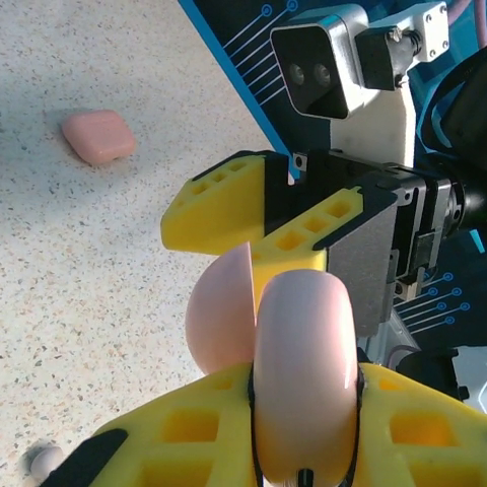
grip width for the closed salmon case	5.5 cm.
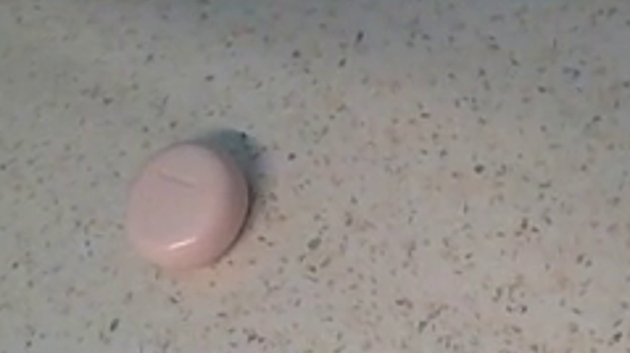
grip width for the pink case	4.6 cm.
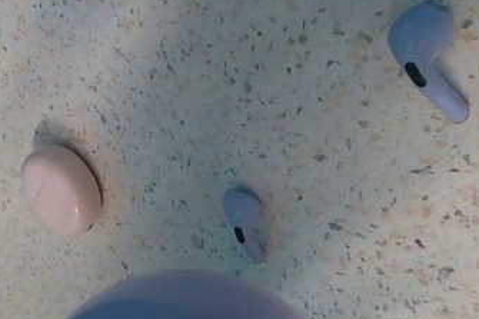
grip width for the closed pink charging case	4.8 cm.
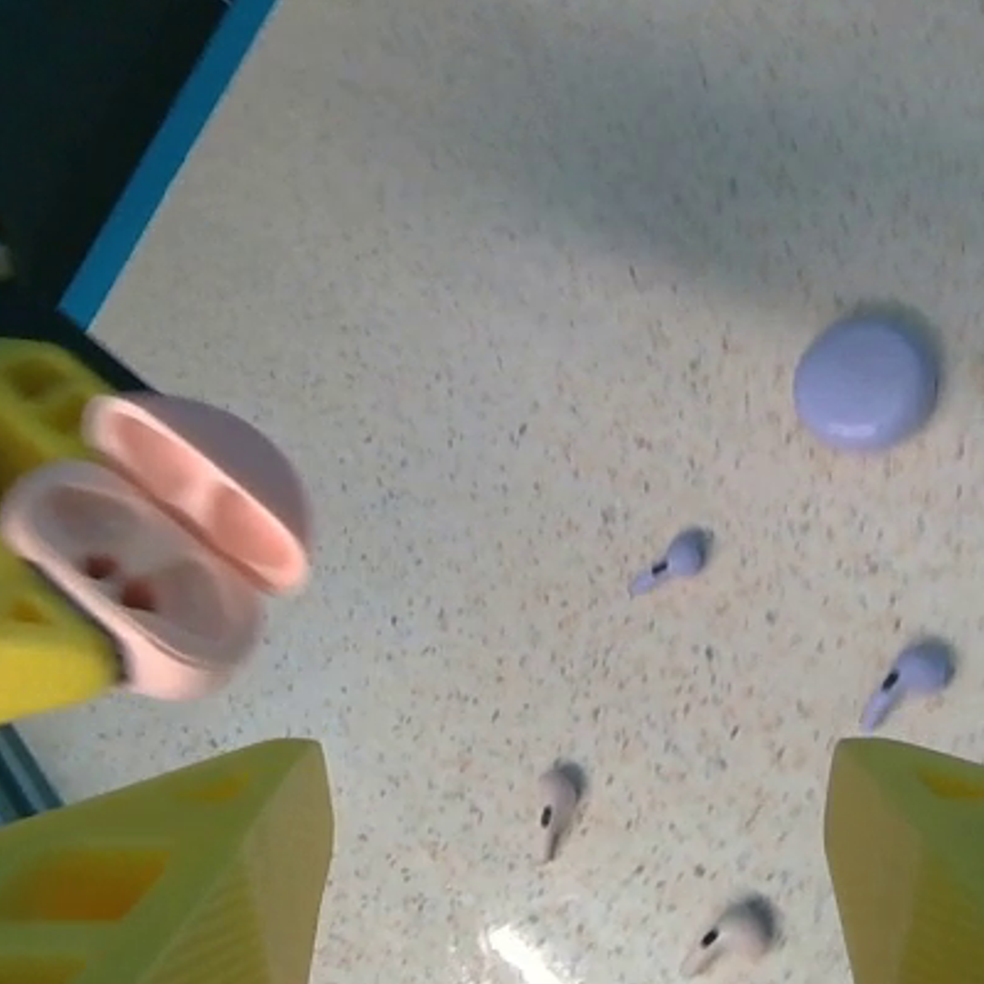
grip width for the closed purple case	5.0 cm.
